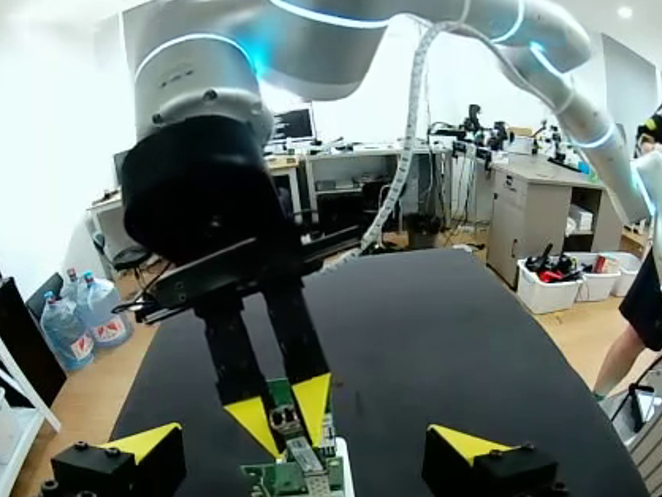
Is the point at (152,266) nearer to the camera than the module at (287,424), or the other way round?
The module at (287,424) is closer.
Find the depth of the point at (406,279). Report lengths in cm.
About 66.0 centimetres from the camera.
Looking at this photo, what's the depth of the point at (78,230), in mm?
Approximately 2137 millimetres.
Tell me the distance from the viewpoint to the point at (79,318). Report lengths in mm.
Around 1512 millimetres.
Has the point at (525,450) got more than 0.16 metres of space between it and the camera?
no
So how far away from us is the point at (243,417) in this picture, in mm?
Estimated at 163 millimetres.
